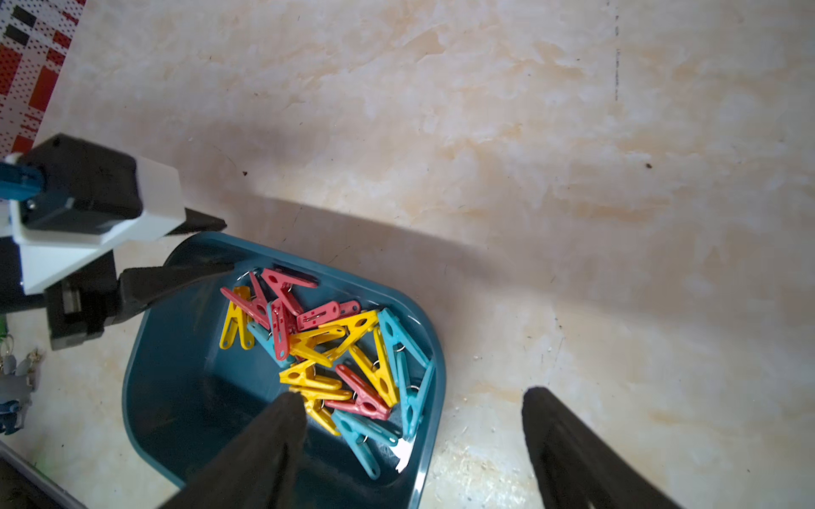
Q: The yellow A-shaped plastic clothespin located at (x=307, y=340): still ahead of the fingertips after they advance 0.2 meters in the direction they face? Yes or no?
A: No.
Q: Forward distance along the gripper's axis, fingertips to the red clothespin located at (x=369, y=405), in meters?
A: Approx. 0.092 meters.
Q: Say whether the arm needs to shift left or right to align with the red clothespin located at (x=369, y=405).
A: Left.
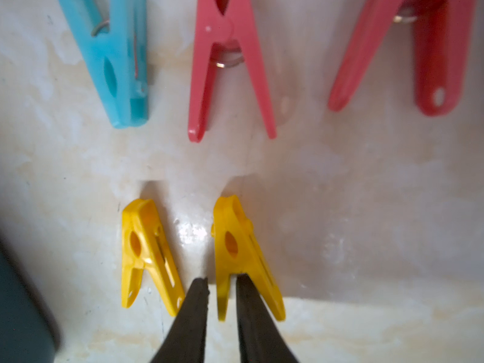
Q: Forward distance along the gripper's axis, fingertips to the light blue clothespin located at (x=111, y=40), in meters?
A: Approx. 0.014 meters.
Q: Say whether the arm needs to shift left or right to align with the yellow clothespin located at (x=145, y=246).
A: Left.
